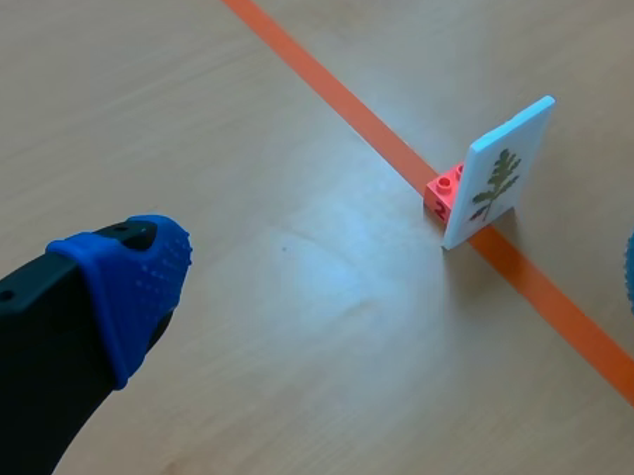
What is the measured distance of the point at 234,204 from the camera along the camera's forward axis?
0.35 meters

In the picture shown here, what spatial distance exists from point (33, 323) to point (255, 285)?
240 mm

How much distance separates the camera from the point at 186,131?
0.38 metres

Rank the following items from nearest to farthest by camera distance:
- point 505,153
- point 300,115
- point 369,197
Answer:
point 505,153 → point 369,197 → point 300,115

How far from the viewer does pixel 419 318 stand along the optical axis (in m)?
0.30

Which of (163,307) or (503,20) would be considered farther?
(503,20)

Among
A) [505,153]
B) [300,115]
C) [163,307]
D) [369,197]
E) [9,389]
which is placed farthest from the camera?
[300,115]

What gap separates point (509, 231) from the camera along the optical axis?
1.060ft

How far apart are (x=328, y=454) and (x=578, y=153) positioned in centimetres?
24.1

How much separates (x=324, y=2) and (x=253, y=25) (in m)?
0.06

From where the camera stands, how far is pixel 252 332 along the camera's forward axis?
0.31 meters

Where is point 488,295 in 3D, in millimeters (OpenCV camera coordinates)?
(96, 33, 305)

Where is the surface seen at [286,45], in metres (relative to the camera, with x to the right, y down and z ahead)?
(-0.023, -0.144, 0.411)

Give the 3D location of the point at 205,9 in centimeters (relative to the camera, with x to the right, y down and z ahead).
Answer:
(-8.7, -18.1, 43.7)

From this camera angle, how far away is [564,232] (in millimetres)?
320

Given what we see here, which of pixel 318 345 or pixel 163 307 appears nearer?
pixel 163 307

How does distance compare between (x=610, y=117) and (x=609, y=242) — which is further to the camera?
(x=610, y=117)

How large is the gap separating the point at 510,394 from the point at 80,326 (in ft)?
0.80

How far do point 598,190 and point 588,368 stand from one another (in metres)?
0.12

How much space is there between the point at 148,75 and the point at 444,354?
28.5 centimetres

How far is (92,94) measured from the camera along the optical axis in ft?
1.31

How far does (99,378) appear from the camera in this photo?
0.09 meters

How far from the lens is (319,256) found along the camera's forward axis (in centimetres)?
32.5
